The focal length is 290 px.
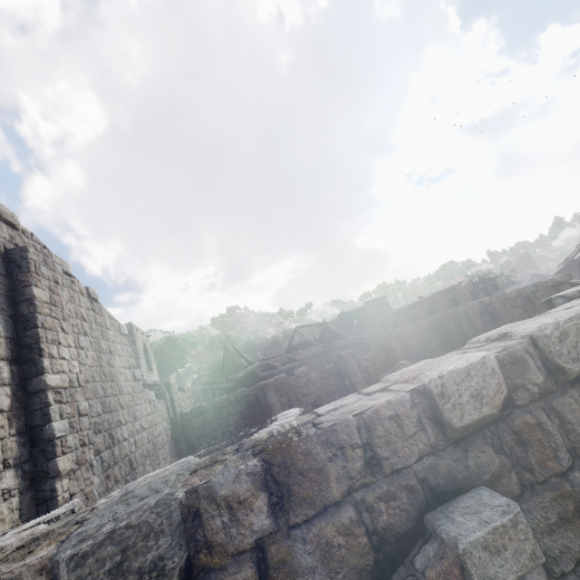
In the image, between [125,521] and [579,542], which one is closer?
[125,521]

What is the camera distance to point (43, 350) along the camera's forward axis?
20.1 feet

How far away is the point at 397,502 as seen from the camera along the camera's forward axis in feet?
6.10

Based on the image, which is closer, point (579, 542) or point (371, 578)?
point (371, 578)

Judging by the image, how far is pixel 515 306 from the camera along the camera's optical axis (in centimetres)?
1633

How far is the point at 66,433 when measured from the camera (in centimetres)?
597

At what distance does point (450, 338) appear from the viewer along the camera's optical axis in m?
22.2

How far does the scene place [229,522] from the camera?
172 centimetres

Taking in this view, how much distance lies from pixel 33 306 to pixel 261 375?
21430 millimetres

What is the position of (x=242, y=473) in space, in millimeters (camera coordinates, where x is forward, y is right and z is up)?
(1796, -295, -1136)

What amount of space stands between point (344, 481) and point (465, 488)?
826 mm

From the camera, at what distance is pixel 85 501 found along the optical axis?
19.4 feet

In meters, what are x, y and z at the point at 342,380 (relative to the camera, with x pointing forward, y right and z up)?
(16.06, 2.89, -4.99)

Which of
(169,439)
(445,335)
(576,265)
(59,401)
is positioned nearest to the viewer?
(59,401)

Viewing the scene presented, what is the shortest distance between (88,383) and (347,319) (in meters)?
42.5

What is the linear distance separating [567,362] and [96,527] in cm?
333

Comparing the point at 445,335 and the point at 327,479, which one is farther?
the point at 445,335

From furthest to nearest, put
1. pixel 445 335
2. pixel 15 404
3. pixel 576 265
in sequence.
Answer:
pixel 576 265, pixel 445 335, pixel 15 404

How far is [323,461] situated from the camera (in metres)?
1.86

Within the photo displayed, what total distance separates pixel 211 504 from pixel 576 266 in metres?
51.9

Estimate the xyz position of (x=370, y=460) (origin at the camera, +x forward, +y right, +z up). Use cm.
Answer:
(191, 53, -113)

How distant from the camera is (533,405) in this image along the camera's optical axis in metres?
2.15

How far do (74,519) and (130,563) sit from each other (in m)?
0.86
